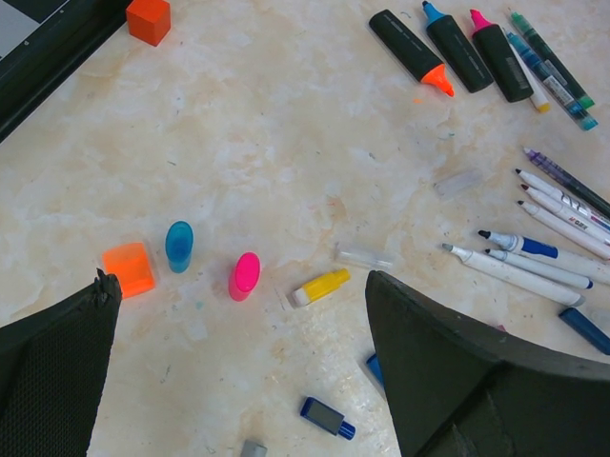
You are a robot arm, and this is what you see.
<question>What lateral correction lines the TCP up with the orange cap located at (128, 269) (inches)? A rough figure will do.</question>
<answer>Probably 3 inches left.</answer>
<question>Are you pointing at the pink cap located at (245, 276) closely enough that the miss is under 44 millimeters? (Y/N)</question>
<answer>N.</answer>
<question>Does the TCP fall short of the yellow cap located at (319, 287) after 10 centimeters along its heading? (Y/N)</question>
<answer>N.</answer>
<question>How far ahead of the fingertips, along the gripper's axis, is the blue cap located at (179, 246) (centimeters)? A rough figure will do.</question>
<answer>About 7 centimeters, forward only.</answer>
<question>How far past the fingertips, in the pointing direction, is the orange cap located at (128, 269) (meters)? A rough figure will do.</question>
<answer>0.07 meters.</answer>
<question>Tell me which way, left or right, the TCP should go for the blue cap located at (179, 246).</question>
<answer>Looks like left.</answer>
